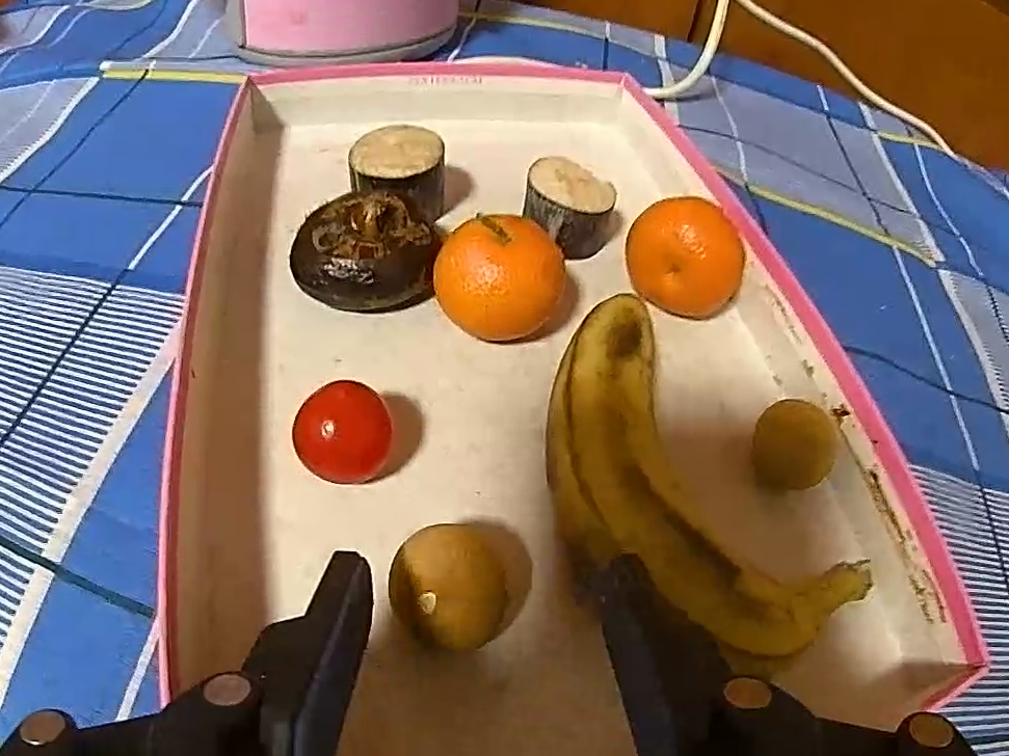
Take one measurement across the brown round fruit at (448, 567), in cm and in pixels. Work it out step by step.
Real size ≈ 2.7 cm
Opposite edges: (448, 524), (448, 649)
Size in the image = 649 - 524 = 125 px
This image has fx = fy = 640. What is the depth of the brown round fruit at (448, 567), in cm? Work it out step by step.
Distance = focal length · real size / size in the image = 640 · 2.7 / 125 = 13.8 cm
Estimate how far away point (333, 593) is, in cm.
10.2
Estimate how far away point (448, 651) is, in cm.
14.1
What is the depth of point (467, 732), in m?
0.130
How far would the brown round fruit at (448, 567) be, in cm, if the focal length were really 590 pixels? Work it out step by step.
Distance = focal length · real size / size in the image = 590 · 2.7 / 125 = 12.7 cm
